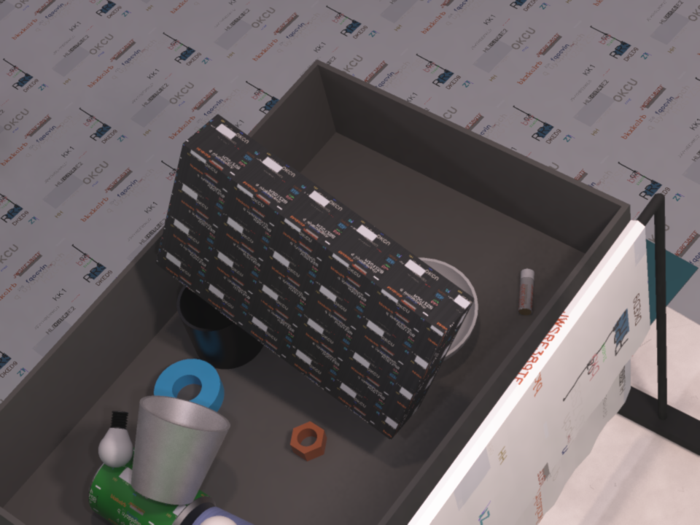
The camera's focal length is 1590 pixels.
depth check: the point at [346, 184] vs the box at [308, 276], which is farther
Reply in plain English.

When the point at [346, 184] and the box at [308, 276] are compared by camera distance, the farther is the point at [346, 184].

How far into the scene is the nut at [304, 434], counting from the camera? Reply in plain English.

The picture puts the nut at [304, 434] at a depth of 5.3 feet.

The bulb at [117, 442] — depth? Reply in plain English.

From the lens, the bulb at [117, 442] is about 5.0 feet away.

